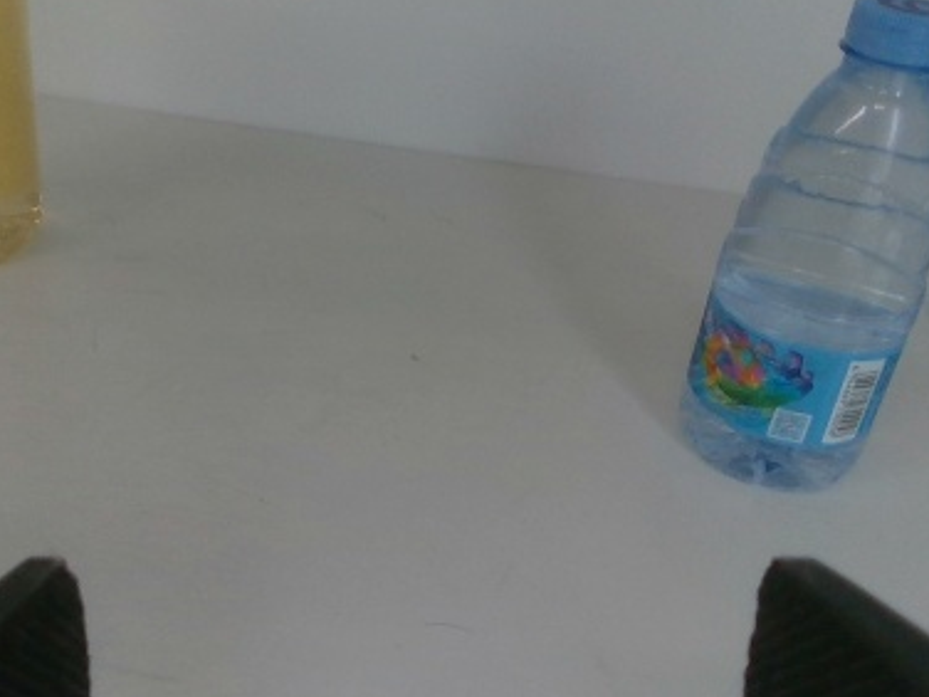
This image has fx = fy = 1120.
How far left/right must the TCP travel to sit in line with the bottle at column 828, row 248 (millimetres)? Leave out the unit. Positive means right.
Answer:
139
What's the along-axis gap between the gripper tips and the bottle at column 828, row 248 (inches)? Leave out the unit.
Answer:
10
